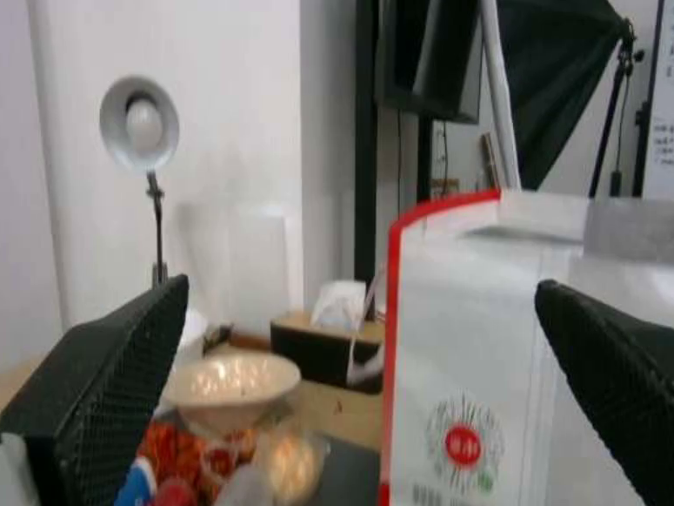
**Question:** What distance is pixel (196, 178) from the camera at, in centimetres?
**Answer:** Approximately 100.3 centimetres

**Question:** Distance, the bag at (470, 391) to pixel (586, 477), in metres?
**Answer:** Approximately 0.063 metres

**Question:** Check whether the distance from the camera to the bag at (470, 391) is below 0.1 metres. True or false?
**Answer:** False

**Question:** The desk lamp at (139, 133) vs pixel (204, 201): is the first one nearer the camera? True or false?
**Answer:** True

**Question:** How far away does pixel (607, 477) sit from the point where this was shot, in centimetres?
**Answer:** Approximately 20.7 centimetres

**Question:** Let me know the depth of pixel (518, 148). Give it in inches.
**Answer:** Approximately 45.8 inches

